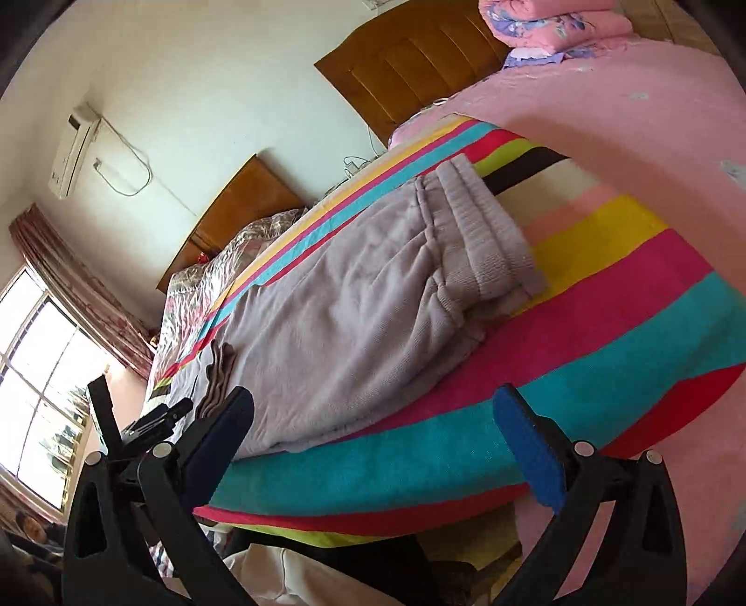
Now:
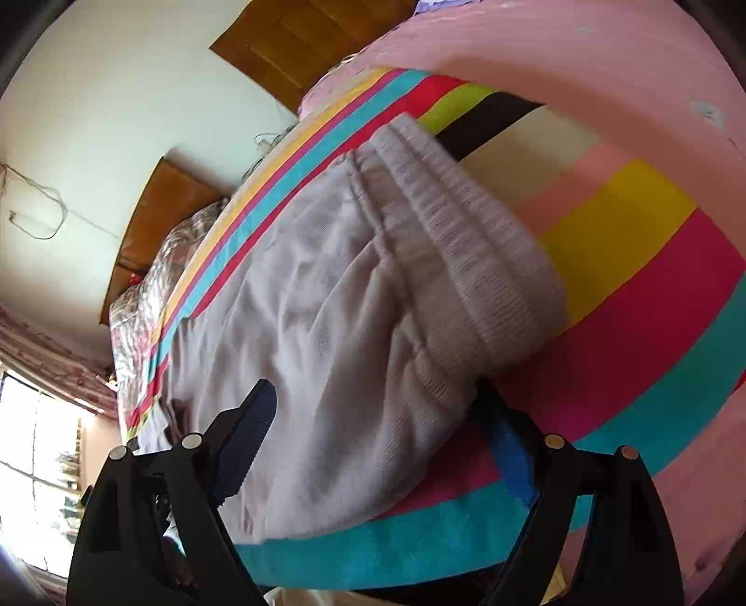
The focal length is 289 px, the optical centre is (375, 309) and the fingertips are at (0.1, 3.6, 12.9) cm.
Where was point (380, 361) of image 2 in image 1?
[412, 295]
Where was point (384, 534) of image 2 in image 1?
[376, 444]
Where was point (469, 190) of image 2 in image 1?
[490, 206]
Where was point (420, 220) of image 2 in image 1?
[456, 220]
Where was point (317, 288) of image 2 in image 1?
[381, 258]
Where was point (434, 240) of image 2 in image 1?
[461, 231]
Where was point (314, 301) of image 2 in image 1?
[377, 266]
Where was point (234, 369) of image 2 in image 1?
[295, 318]
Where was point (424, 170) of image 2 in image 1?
[466, 192]
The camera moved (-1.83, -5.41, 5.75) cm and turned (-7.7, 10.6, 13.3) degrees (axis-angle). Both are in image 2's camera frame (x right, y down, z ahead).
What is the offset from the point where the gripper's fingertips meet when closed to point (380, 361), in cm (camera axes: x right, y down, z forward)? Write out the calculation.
Match in image 1: (412, 295)
Lens distortion: small
Corrected for the turn = (412, 295) rotated by (7.7, -10.6, -13.3) degrees = (350, 254)
Shift in y = 254 - 361 = -107 px
Pixels from centre = 254 - 309 = -55 px
Depth = (focal length · move down - pixels from centre · move ahead) / shift = (289 · (-5.41) - (-55) · 5.75) / (-107) = (-1563.49 - (-316.25)) / (-107) = -1247.24 / (-107) = 11.7 cm
Right of the camera = (x - centre x) · depth / focal length = (380 - 375) · 11.7 / 289 = 0.2 cm
Down from the camera = (y - centre y) · depth / focal length = (361 - 309) · 11.7 / 289 = 2.1 cm
Offset = (right, down, depth) - fingertips = (0.2, 2.1, 11.7) - (0.1, 3.6, 12.9) = (0.1, -1.5, -1.2) cm
Would the fingertips close on that exact spot? maybe
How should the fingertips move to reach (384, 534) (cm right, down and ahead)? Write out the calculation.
Match in image 1: (376, 444)
Lens distortion: too large to triangulate
Depth by eye ≈ 11.6 cm
Right of the camera ≈ 0.5 cm
Down from the camera ≈ 11.7 cm
Offset = (right, down, depth) - fingertips = (0.5, 11.7, 11.6) - (0.1, 3.6, 12.9) = (0.4, 8.1, -1.3) cm
Would the fingertips close on that exact spot? no
